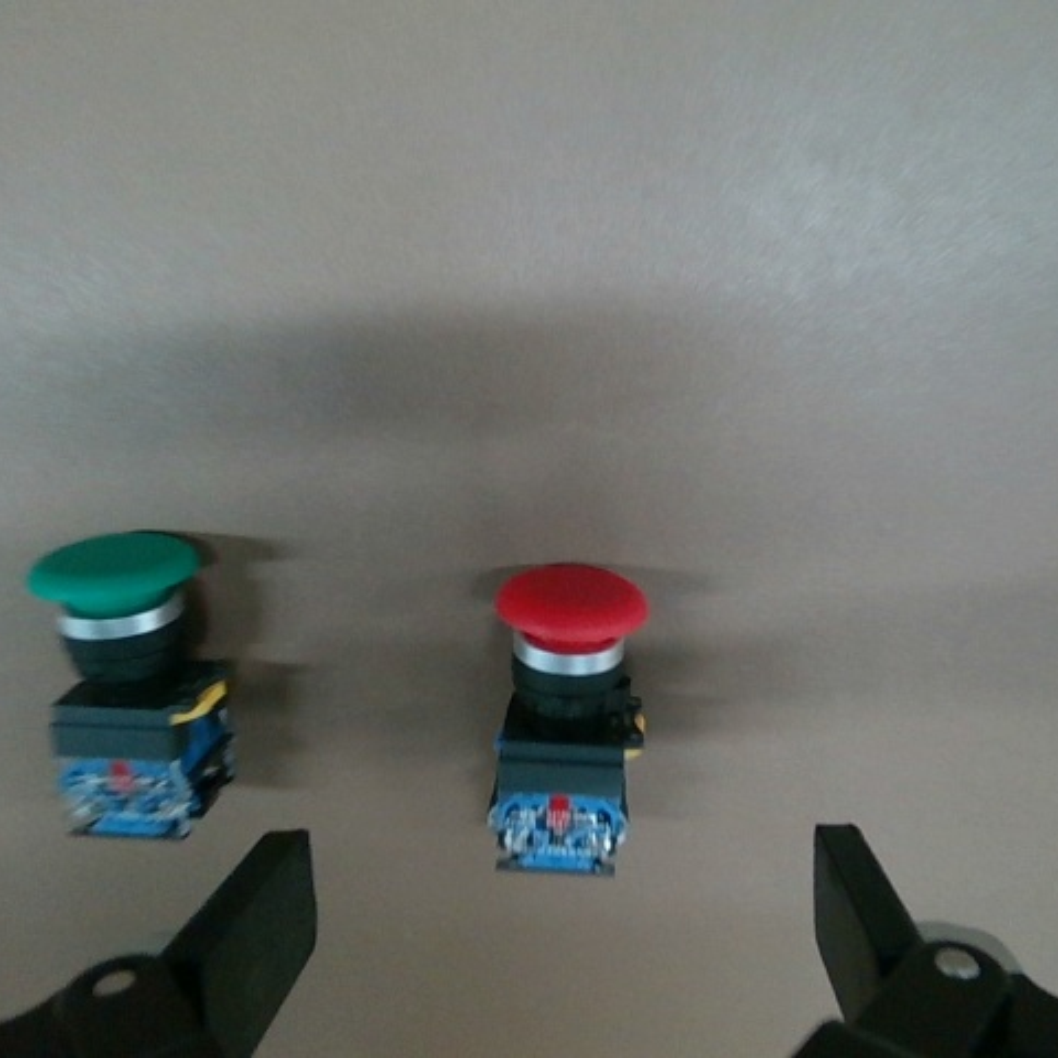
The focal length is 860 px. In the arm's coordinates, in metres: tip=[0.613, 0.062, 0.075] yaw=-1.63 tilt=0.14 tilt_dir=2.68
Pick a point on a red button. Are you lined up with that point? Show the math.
Red button: pixel (567, 607)
Going straight down, the gripper lands at: (586, 715)
Offset right in the image ≈ -0.004 m
Offset up in the image ≈ 0.028 m
Image right, in the arm's axes = (cos(yaw), sin(yaw)) = (cos(-1.63), sin(-1.63)) = (-0.059, -0.998)
Image up, in the arm's axes = (-sin(yaw), cos(yaw)) = (0.998, -0.059)
Move = offset right · image right + offset up · image up = -0.004 · (-0.059, -0.998) + 0.028 · (0.998, -0.059) = (0.028, 0.002) m
New position = tip + move = (0.613, 0.062) + (0.028, 0.002) = (0.641, 0.064) m
Length of the move = √(0.028² + 0.002²) = 0.028 m
Lined up (within 0.02 m)? 0.028 ≥ 0.02, so no
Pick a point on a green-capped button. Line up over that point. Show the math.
Green-capped button: pixel (117, 574)
Going straight down, the gripper lands at: (586, 715)
Offset right in the image ≈ -0.116 m
Offset up in the image ≈ 0.038 m
Image right, in the arm's axes = (cos(yaw), sin(yaw)) = (cos(-1.63), sin(-1.63)) = (-0.059, -0.998)
Image up, in the arm's axes = (-sin(yaw), cos(yaw)) = (0.998, -0.059)
Move = offset right · image right + offset up · image up = -0.116 · (-0.059, -0.998) + 0.038 · (0.998, -0.059) = (0.045, 0.114) m
New position = tip + move = (0.613, 0.062) + (0.045, 0.114) = (0.658, 0.176) m
Length of the move = √(0.045² + 0.114²) = 0.123 m
Lined up already (within 0.02 m)? 0.123 ≥ 0.02, so no
